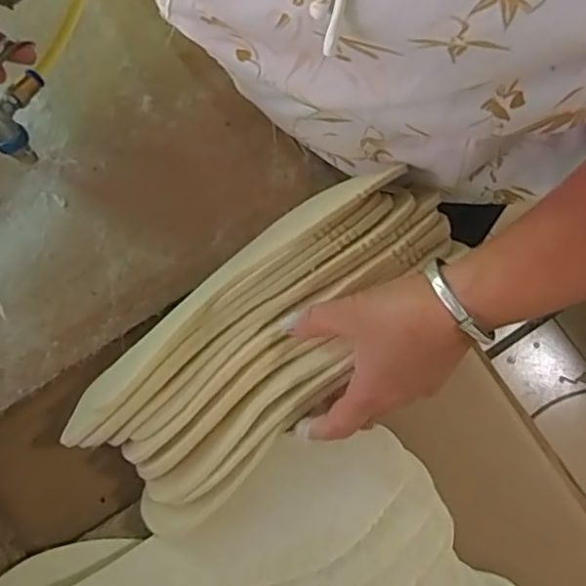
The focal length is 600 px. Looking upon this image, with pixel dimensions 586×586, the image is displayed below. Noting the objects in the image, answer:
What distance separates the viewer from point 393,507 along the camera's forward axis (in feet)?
1.40

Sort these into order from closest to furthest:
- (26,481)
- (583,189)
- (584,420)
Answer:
(583,189) → (26,481) → (584,420)

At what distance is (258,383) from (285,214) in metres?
0.15

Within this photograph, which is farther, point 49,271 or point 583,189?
point 49,271

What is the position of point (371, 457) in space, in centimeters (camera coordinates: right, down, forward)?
(5.8, 12.1, 44.6)

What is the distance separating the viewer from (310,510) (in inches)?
17.12

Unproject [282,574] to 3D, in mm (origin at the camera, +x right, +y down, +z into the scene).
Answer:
(-7, 195, 418)

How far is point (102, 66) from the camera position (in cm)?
52.1

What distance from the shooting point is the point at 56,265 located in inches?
19.49

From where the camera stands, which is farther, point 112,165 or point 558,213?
point 112,165

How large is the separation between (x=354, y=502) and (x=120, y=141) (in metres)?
0.35

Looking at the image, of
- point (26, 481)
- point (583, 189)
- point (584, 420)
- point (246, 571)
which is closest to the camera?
point (583, 189)

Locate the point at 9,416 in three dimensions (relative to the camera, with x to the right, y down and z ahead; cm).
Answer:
(-22.4, 9.7, 47.6)

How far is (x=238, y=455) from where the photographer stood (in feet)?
1.36

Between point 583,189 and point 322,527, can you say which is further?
point 322,527

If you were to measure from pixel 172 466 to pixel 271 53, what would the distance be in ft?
0.91

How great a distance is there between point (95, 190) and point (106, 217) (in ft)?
0.09

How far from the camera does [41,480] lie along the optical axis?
0.48 meters

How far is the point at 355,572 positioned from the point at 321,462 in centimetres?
7.8

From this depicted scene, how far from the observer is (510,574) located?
1.461 feet

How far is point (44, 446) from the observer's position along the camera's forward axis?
0.48 m

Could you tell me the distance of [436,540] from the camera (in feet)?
1.41

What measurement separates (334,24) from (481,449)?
0.36 m
